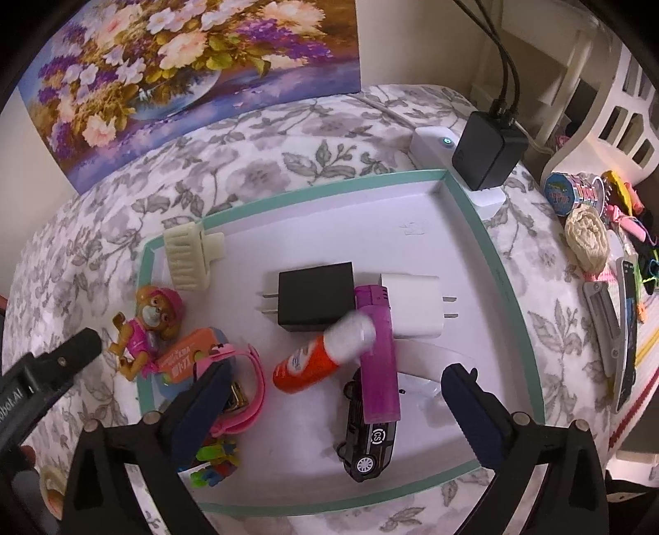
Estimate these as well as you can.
Prompt: The small black toy car vs the tray, which is nearer the lens?
a) the small black toy car
b) the tray
Response: a

Prompt: For my lab report, what is the width of the white cap at <351, 337>?
a) 2.8 centimeters
b) 0.8 centimeters
c) 1.2 centimeters
d) 1.8 centimeters
Response: a

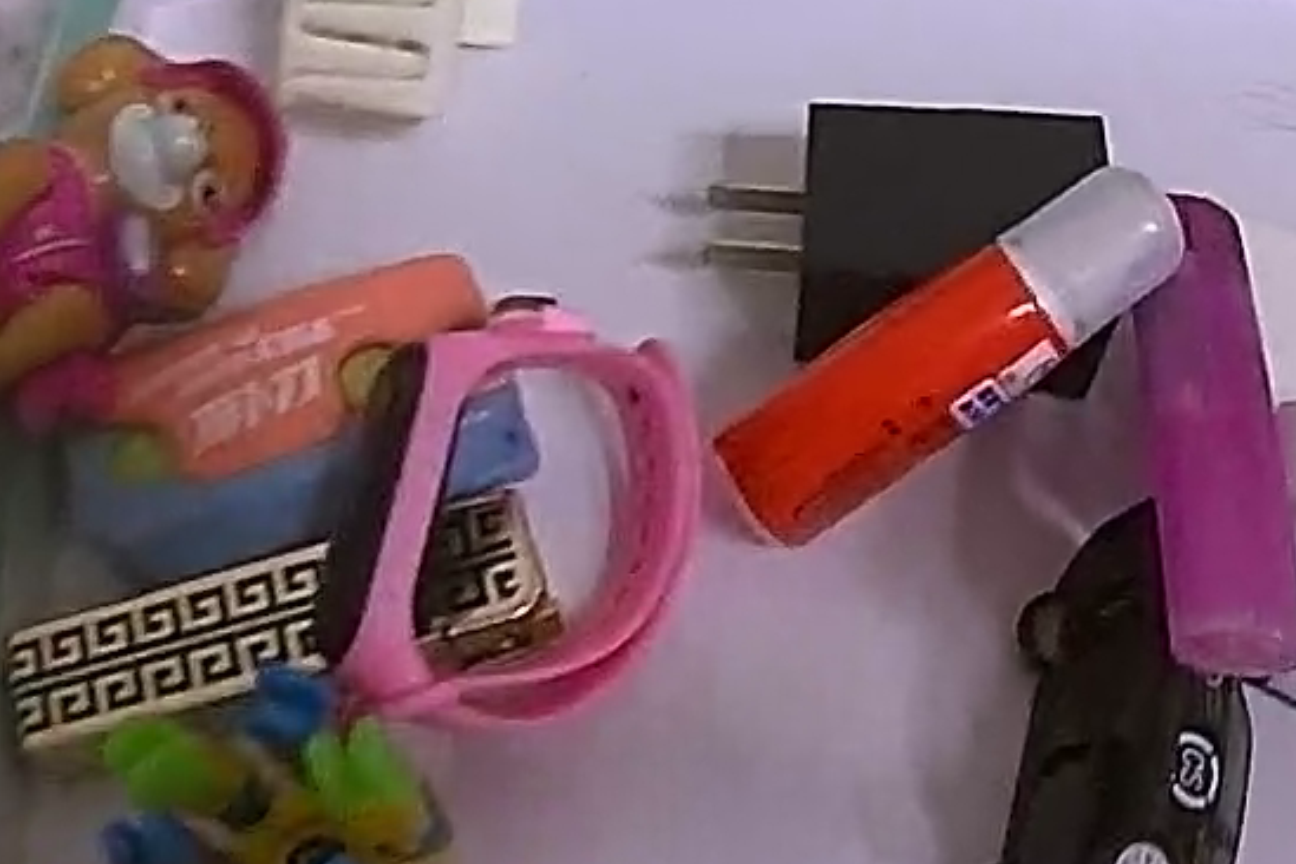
Prompt: For my lab report, what is the width of the pink watch?
a) 9.4 centimeters
b) 2.6 centimeters
c) 18.0 centimeters
d) 4.9 centimeters
Response: d

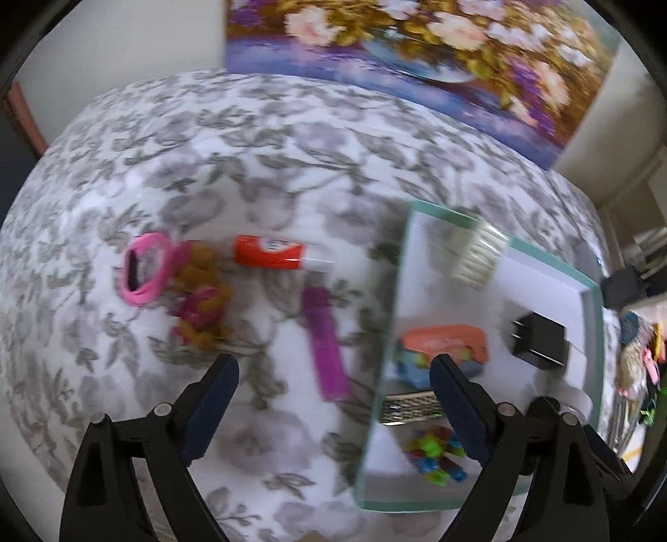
Prompt: For my lab report, what is the width of the orange glue stick?
Response: 2.1 centimeters

